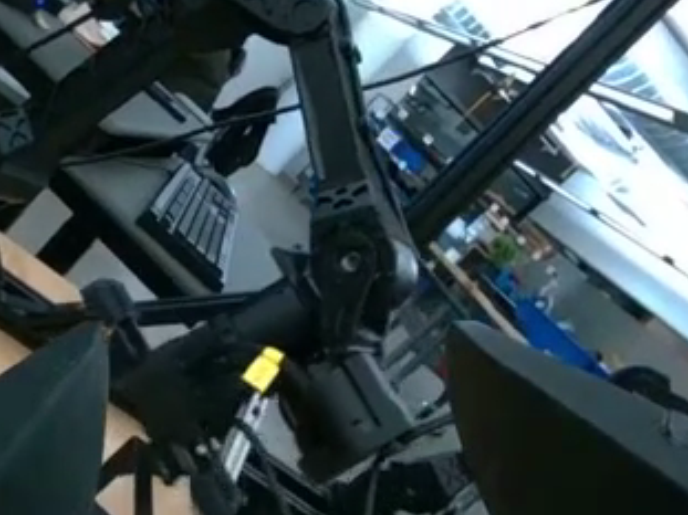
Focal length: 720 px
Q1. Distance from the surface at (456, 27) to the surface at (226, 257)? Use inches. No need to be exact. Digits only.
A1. 160

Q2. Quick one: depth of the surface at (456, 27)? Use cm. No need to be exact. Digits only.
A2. 475

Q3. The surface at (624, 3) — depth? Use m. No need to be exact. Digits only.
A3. 0.69

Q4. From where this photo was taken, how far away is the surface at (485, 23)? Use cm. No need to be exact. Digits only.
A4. 470

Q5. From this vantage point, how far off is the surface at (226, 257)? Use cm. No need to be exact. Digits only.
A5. 106

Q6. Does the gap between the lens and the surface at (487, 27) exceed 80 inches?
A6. Yes.

